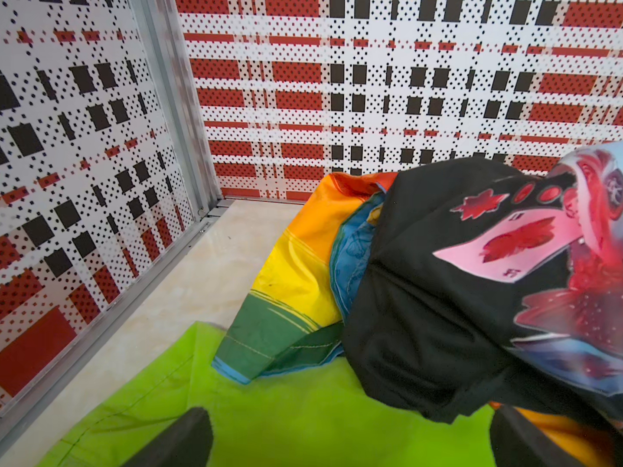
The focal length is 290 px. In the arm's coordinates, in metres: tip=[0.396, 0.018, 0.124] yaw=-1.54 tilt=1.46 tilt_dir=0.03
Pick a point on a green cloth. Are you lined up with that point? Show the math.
Green cloth: pixel (311, 450)
Going straight down, the gripper lands: below the picture
Offset right in the picture ≈ -0.022 m
Offset up in the picture ≈ 0.035 m
Picture right, in the arm's axes = (cos(yaw), sin(yaw)) = (cos(-1.54), sin(-1.54)) = (0.031, -1.000)
Picture up, in the arm's axes = (-sin(yaw), cos(yaw)) = (1.000, 0.031)
Move = offset right × picture right + offset up × picture up = -0.022 × (0.031, -1.000) + 0.035 × (1.000, 0.031) = (0.034, 0.023) m
New position = tip + move = (0.396, 0.018) + (0.034, 0.023) = (0.430, 0.041) m
Length of the move = √(0.034² + 0.023²) = 0.041 m
Lined up (within 0.02 m)? 0.041 ≥ 0.02, so no
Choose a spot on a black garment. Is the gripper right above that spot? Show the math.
Black garment: pixel (423, 293)
Going straight down, the gripper lands: below the picture
Offset right in the picture ≈ 0.041 m
Offset up in the picture ≈ 0.069 m
Picture right, in the arm's axes = (cos(yaw), sin(yaw)) = (cos(-1.54), sin(-1.54)) = (0.031, -1.000)
Picture up, in the arm's axes = (-sin(yaw), cos(yaw)) = (1.000, 0.031)
Move = offset right × picture right + offset up × picture up = 0.041 × (0.031, -1.000) + 0.069 × (1.000, 0.031) = (0.070, -0.039) m
New position = tip + move = (0.396, 0.018) + (0.070, -0.039) = (0.466, -0.021) m
Length of the move = √(0.070² + (-0.039)²) = 0.080 m
Lined up (within 0.02 m)? 0.080 ≥ 0.02, so no
